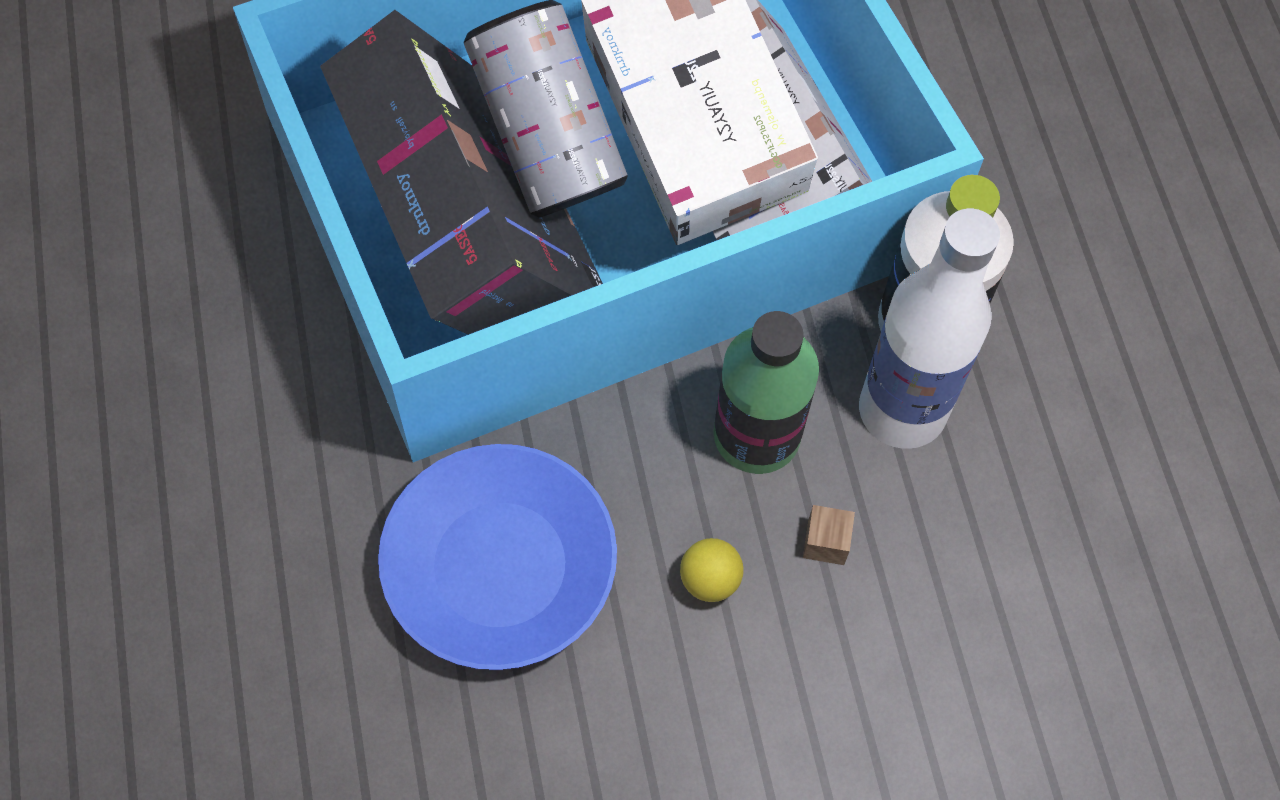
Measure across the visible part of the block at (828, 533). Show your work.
Real size ~ 3.4 cm
Endpoints: (824, 561), (833, 508)
Size in the image = sqrt((833 - 824)**2 + (561 - 508)**2) = 54 px
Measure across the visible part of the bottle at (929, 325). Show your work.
Real size ~ 5.7 cm
Endpoints: (888, 311), (981, 344)
Size in the image = sqrt((981 - 888)**2 + (344 - 311)**2) = 99 px
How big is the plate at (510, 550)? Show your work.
Real size ~ 14.8 cm
Endpoints: (391, 610), (603, 504)
Size in the image = sqrt((603 - 391)**2 + (610 - 504)**2) = 237 px
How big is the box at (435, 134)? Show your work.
Real size ~ 20.8 cm
Endpoints: (380, 21), (523, 313)
Size in the image = sqrt((523 - 380)**2 + (313 - 21)**2) = 325 px
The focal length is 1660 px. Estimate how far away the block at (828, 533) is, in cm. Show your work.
Distance from the camera = focal length * real size / size in the image = 1660 * 3.4 / 54 = 104.5 cm
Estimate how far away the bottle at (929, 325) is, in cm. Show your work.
Distance from the camera = focal length * real size / size in the image = 1660 * 5.7 / 99 = 95.6 cm
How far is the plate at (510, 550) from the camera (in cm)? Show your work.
Distance from the camera = focal length * real size / size in the image = 1660 * 14.8 / 237 = 103.7 cm
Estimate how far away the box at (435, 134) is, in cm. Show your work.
Distance from the camera = focal length * real size / size in the image = 1660 * 20.8 / 325 = 106.2 cm
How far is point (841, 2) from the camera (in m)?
1.146
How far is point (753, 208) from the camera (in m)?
1.063
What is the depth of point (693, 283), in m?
1.036
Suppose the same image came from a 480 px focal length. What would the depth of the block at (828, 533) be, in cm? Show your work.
Distance from the camera = focal length * real size / size in the image = 480 * 3.4 / 54 = 30.2 cm
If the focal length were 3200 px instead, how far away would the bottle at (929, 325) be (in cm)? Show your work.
Distance from the camera = focal length * real size / size in the image = 3200 * 5.7 / 99 = 184.2 cm
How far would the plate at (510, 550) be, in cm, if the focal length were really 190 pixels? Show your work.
Distance from the camera = focal length * real size / size in the image = 190 * 14.8 / 237 = 11.9 cm
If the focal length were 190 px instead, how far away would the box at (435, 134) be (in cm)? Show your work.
Distance from the camera = focal length * real size / size in the image = 190 * 20.8 / 325 = 12.2 cm
